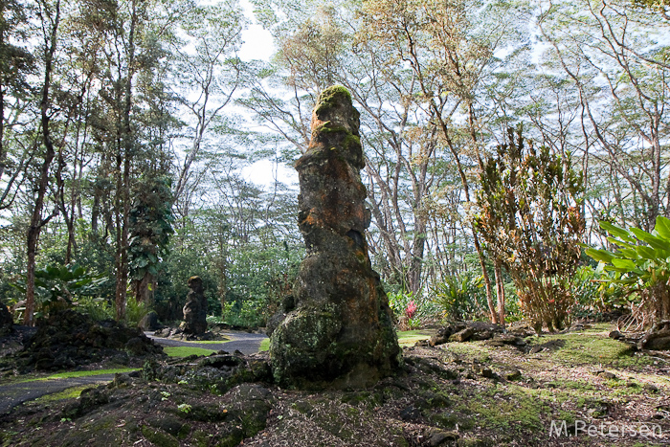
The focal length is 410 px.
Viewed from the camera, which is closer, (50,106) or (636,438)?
(636,438)

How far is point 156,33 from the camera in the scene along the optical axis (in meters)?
11.7

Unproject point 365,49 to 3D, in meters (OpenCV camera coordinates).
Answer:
(1.08, -6.23, 14.49)

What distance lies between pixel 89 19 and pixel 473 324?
8.89 meters

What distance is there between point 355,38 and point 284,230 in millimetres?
19735

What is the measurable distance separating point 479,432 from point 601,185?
23654 millimetres

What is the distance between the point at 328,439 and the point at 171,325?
12.8 metres

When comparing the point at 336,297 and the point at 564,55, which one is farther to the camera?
the point at 564,55

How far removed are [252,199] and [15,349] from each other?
21.0 meters

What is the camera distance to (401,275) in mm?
14445

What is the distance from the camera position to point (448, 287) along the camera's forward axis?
973 cm

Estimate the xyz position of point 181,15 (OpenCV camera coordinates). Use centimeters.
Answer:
(-511, -691, 1348)

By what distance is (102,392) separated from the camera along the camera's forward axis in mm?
2822

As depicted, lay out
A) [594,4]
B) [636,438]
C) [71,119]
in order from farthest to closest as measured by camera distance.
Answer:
1. [594,4]
2. [71,119]
3. [636,438]

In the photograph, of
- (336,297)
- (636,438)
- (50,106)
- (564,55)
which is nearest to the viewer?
(636,438)

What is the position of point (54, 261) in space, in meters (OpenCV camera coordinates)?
(-9.36, 1.28, 13.50)

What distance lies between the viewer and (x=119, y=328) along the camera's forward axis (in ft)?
21.1

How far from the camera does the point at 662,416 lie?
8.05ft

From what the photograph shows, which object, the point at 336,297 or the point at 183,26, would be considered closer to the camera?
the point at 336,297

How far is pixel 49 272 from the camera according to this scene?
7.50 m

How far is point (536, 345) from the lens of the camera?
4418 mm

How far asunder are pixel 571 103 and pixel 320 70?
1132 cm

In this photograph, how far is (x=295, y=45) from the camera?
13.9 meters
